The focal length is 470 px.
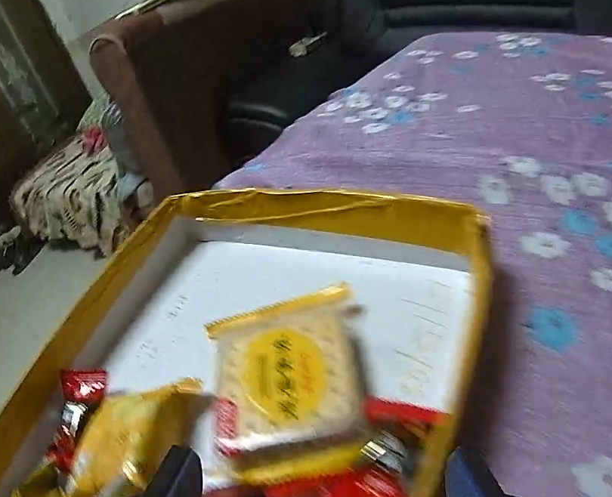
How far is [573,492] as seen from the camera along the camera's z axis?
0.146 metres

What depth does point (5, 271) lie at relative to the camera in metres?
2.415

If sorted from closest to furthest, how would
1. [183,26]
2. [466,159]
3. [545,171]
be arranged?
1. [545,171]
2. [466,159]
3. [183,26]

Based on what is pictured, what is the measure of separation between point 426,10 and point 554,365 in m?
1.403

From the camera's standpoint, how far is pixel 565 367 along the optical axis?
0.629ft

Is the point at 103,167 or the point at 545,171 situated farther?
the point at 103,167

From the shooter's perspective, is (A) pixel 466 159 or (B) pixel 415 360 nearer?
(B) pixel 415 360

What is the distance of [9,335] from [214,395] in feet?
6.957

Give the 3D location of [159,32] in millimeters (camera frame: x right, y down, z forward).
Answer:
(-398, -606, 1142)

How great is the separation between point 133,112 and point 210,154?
277 millimetres

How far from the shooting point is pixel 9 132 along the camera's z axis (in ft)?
8.178

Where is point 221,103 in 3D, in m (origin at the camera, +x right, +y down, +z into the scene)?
(-0.261, -0.456, 1.382)

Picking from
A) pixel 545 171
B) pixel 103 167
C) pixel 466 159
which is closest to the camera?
pixel 545 171

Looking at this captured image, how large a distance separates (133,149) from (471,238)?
4.376 ft

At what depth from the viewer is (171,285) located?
31.8 cm

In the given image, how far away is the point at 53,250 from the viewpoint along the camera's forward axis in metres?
2.321

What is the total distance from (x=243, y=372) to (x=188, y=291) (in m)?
0.108

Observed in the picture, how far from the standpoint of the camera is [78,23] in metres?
2.580

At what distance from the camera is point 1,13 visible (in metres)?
2.258

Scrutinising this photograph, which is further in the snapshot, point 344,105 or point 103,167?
point 103,167

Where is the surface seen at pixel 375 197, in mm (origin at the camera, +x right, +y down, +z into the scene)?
(40, -30, 267)

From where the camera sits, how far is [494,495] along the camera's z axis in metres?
0.086

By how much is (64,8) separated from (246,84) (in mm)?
2128
